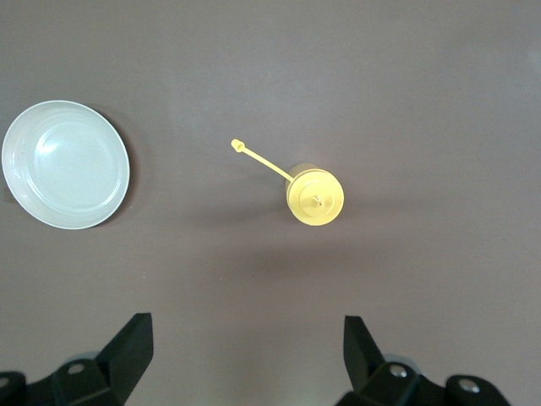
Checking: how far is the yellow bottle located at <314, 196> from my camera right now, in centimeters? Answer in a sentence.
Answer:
Looking through the camera, the yellow bottle located at <314, 196> is about 35.6 cm away.
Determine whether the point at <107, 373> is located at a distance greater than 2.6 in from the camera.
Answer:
Yes.
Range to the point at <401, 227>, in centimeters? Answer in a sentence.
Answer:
The camera sees the point at <401, 227> at a depth of 53.2 cm.
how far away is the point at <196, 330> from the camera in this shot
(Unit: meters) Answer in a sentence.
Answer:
Looking through the camera, the point at <196, 330> is about 0.571 m away.
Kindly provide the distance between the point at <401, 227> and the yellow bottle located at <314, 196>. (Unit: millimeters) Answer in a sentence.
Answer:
The distance of the point at <401, 227> from the yellow bottle located at <314, 196> is about 244 mm.
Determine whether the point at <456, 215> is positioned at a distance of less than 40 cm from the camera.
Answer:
No.
